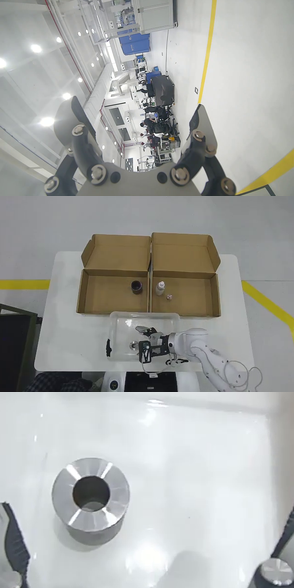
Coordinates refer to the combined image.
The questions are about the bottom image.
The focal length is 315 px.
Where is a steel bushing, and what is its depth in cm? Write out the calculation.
Position in the image: (91, 499)
Endpoints: (52, 501), (128, 501)
Span in pixels = 128 - 52 = 76 px
Physical span: about 3.7 cm
Depth = focal length * physical span / span in pixels = 315 * 3.7 / 76 = 15.3 cm
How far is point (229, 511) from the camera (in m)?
0.215
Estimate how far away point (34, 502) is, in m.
0.200
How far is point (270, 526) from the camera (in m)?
0.215
